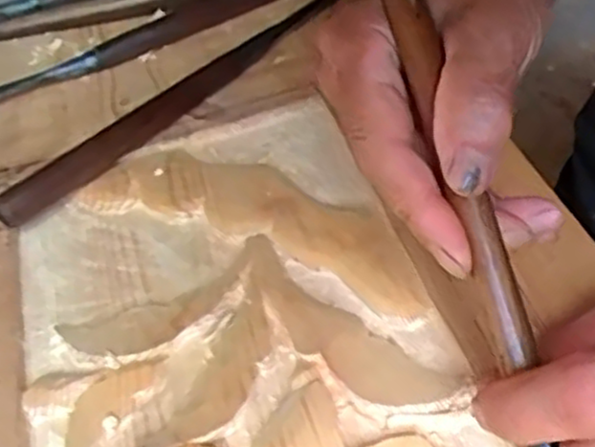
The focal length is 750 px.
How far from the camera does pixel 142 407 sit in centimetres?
30.4

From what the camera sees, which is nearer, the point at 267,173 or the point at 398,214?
the point at 398,214

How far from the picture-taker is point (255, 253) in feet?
1.145

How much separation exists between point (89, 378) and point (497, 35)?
0.206m

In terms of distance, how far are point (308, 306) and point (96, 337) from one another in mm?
90

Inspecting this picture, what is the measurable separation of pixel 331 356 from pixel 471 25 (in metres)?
0.138

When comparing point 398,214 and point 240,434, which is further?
point 240,434

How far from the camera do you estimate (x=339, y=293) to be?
0.330 meters

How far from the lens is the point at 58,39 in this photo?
1.583 ft

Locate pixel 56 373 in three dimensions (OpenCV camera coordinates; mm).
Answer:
(-99, 62, 320)

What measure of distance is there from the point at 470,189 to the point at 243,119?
0.203 metres

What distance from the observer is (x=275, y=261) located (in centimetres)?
34.4

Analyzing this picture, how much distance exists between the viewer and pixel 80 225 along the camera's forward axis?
1.250 ft

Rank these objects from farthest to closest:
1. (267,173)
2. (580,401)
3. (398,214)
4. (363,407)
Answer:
(267,173), (363,407), (398,214), (580,401)

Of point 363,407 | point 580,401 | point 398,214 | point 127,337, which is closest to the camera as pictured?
point 580,401

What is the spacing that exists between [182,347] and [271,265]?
53mm

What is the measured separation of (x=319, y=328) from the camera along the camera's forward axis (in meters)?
0.312

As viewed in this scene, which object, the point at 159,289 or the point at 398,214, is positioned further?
the point at 159,289

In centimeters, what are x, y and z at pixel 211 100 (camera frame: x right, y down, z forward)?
(-4.7, -6.8, 41.8)

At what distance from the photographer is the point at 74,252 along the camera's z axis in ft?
1.211

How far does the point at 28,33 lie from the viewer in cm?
49.9

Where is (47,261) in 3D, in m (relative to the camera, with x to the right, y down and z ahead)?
(-0.119, 0.018, 0.368)

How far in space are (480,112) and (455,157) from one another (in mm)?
16
